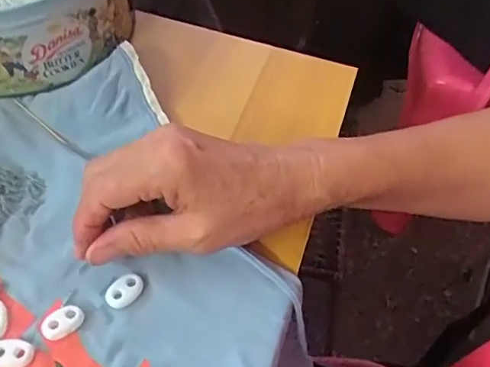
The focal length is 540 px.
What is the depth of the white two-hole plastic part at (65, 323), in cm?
29.5
